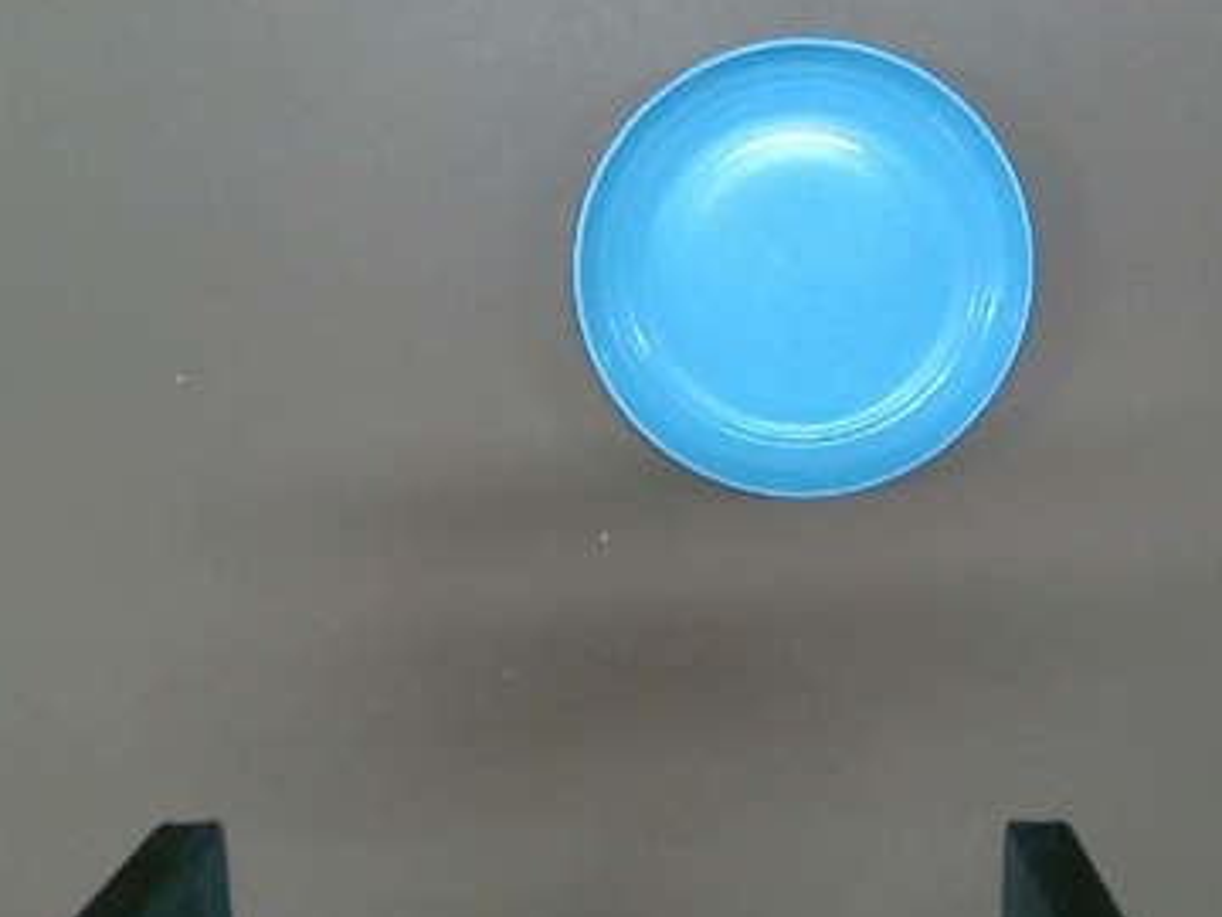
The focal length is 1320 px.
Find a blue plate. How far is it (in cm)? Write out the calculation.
Position in the image: (802, 256)
Opposite edges: (575, 268), (1030, 268)
Span in pixels = 1030 − 575 = 455 px
Actual span ≈ 19.5 cm
Distance = focal length × actual span ÷ span in pixels = 1320 × 19.5 ÷ 455 = 56.6 cm
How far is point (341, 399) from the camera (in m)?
0.596
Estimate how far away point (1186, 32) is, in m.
0.572
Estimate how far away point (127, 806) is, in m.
0.626
